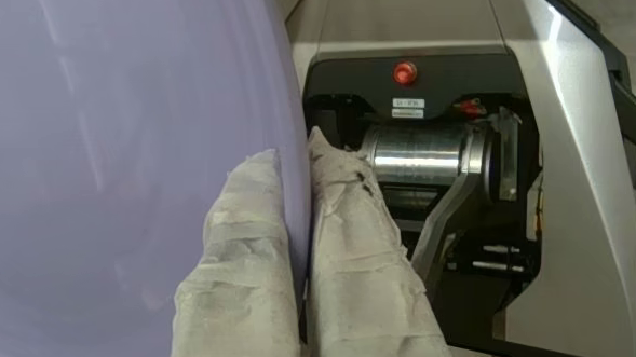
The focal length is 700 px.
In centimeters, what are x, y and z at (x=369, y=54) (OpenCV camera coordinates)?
(6.2, -15.5, 88.5)

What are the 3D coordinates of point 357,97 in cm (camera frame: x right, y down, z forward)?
(4.9, -10.3, 90.6)

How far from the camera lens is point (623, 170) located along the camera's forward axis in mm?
822

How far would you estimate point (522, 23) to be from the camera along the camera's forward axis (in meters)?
0.81

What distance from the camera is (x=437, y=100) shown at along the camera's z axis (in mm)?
866

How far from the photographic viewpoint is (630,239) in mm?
822

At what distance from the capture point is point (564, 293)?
867 millimetres

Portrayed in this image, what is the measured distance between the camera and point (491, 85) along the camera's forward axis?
0.84 metres

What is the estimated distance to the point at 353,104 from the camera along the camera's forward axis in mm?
913

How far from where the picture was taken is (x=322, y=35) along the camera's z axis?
90.9 centimetres

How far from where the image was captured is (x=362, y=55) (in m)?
0.89

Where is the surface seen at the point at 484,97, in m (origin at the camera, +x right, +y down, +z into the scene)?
(0.195, -0.096, 0.856)
